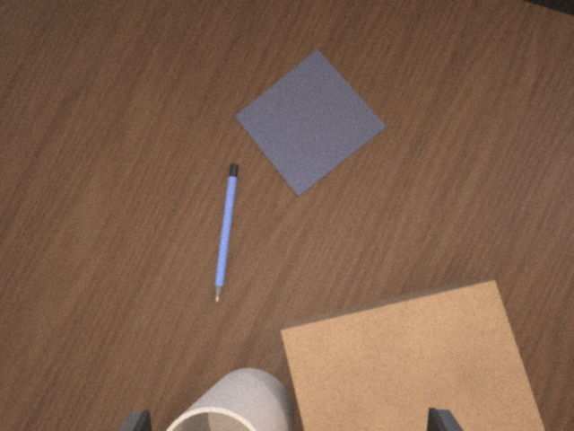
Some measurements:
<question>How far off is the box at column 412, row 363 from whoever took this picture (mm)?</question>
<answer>Around 294 mm.</answer>
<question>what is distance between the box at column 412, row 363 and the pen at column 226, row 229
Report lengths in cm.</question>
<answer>20.1 cm</answer>
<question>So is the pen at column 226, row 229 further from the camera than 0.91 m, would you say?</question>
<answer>No</answer>
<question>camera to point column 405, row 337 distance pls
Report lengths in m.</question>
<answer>Estimated at 0.297 m.</answer>
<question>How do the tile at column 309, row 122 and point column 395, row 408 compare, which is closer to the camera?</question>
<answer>I'd say point column 395, row 408.</answer>
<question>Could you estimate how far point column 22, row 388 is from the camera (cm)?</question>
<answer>I'd estimate 39.7 cm.</answer>
